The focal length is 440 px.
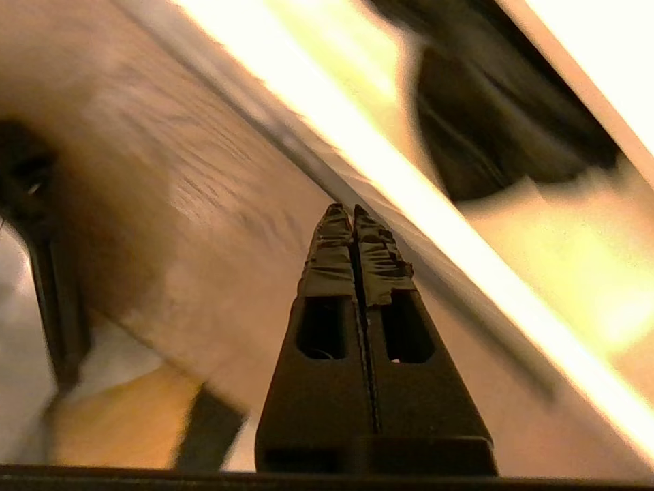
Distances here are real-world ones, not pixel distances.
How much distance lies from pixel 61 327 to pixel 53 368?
0.037 meters

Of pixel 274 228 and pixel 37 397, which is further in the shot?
pixel 274 228

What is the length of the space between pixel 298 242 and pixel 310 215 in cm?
4.2

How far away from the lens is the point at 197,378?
0.634m

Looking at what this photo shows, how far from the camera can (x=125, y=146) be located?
564mm

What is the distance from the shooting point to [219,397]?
0.644m

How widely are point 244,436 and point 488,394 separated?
38.9 cm

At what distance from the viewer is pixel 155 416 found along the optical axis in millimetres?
637

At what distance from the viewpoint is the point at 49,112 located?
1.790ft

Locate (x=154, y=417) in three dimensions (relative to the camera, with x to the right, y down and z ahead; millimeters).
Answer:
(-257, 256, 637)

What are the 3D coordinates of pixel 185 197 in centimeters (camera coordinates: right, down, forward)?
(-19.1, -6.5, 58.4)

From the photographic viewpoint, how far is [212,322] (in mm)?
622

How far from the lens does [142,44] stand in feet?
1.778

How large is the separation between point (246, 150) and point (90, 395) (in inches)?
16.61

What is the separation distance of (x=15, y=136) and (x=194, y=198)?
240 millimetres

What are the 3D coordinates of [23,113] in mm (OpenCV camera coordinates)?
(-390, -169, 542)

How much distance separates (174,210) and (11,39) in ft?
0.934

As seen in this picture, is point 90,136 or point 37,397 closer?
point 37,397

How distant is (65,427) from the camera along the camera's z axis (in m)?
0.624

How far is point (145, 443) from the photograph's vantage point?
642 millimetres

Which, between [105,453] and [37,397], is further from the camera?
[105,453]
